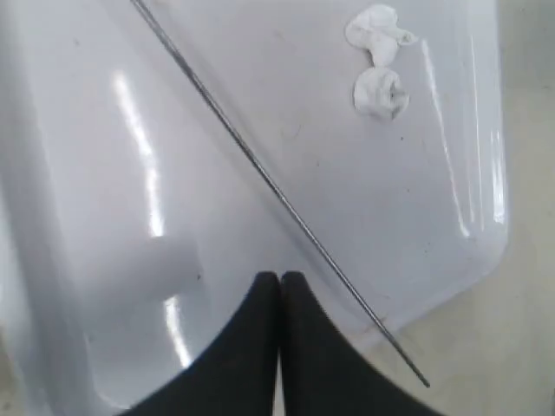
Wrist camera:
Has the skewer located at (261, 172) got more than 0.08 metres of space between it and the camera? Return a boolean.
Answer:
True
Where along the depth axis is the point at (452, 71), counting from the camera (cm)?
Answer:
24.2 centimetres, roughly.
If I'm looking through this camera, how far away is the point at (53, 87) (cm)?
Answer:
12.0 centimetres, roughly.
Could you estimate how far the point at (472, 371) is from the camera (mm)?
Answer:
Somewhere near 255 millimetres.
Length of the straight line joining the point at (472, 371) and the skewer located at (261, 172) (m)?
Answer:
Looks like 0.191 metres.
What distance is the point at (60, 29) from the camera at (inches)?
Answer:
Roughly 4.7 inches from the viewpoint.
